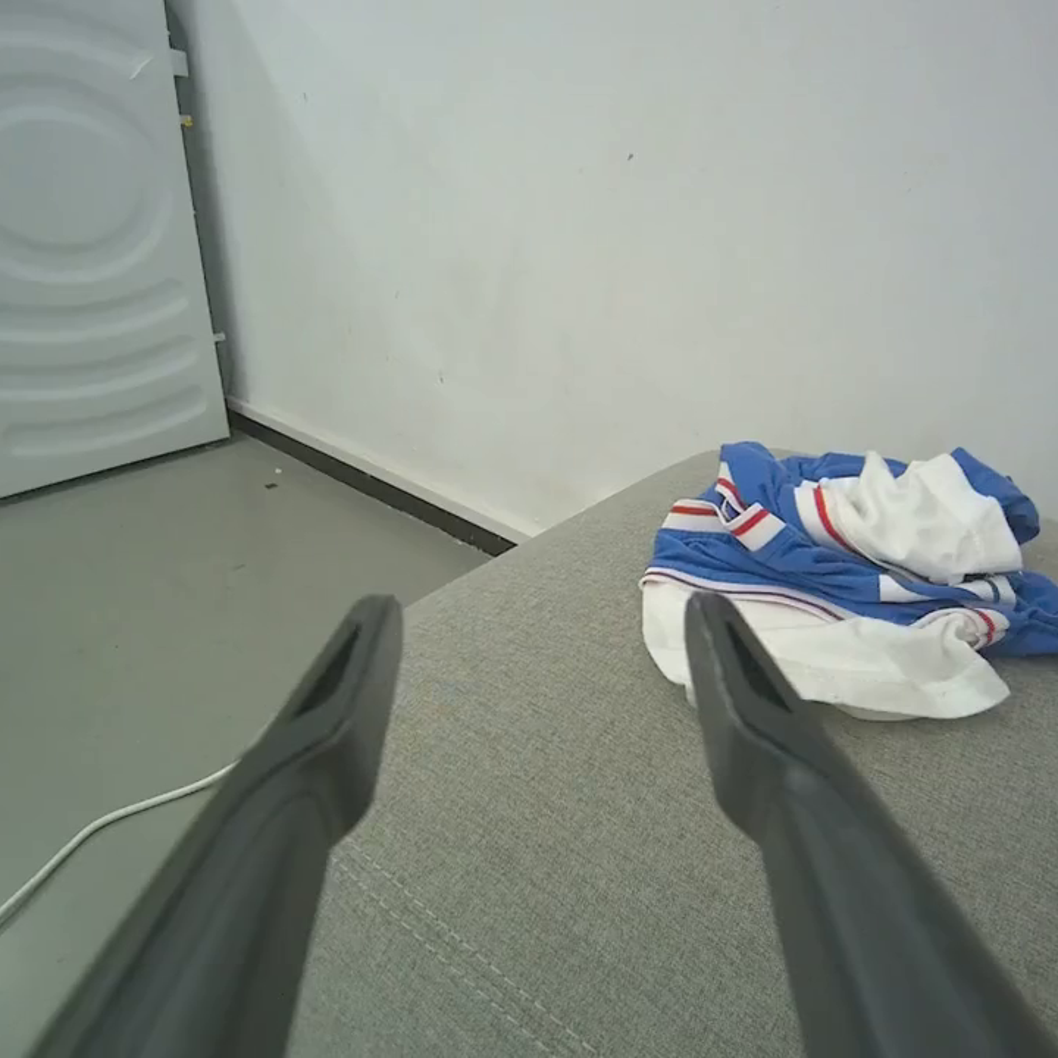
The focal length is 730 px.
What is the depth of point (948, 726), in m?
0.292
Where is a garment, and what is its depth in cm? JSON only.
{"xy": [850, 545], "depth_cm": 35.9}
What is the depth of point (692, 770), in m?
0.284
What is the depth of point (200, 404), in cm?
137.5
